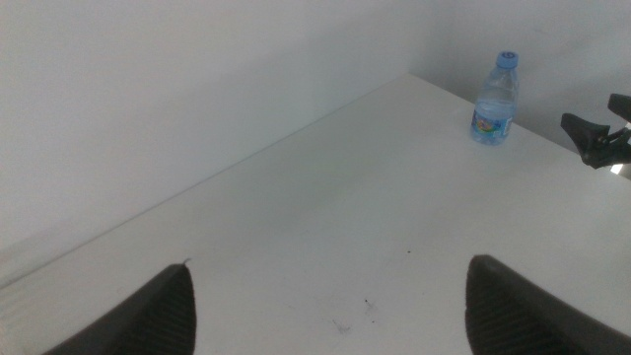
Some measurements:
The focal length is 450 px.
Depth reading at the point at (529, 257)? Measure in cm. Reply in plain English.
Around 61.1 cm.

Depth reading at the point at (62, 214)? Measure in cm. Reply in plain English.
Around 64.5 cm.

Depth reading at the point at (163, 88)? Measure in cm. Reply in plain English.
Around 63.4 cm.

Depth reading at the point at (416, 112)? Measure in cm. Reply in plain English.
Around 85.2 cm.

